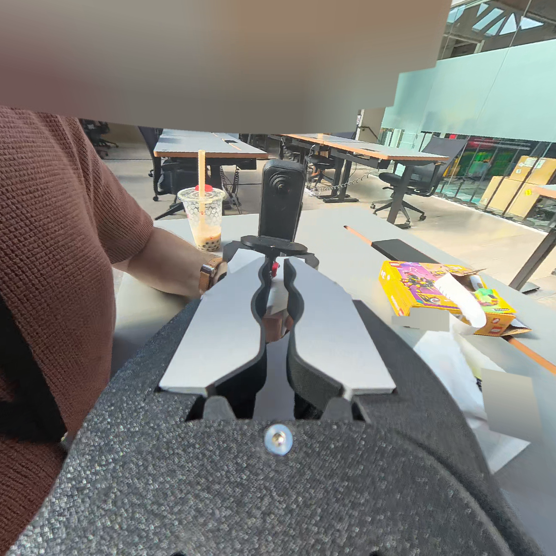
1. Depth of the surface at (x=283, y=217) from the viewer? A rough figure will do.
About 10in.
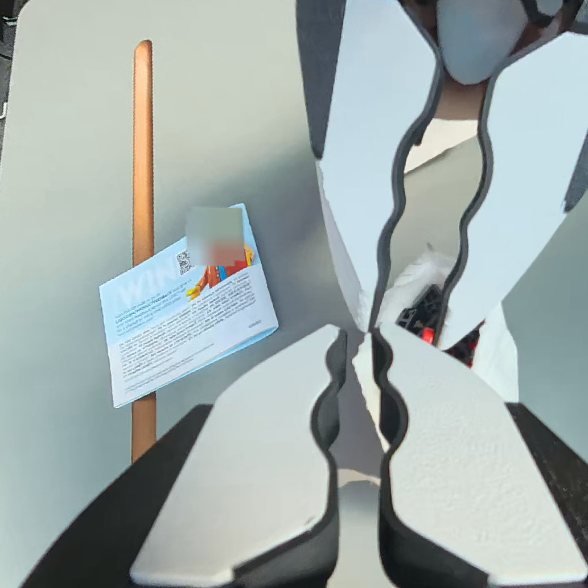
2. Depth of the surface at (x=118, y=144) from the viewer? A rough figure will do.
About 18in.
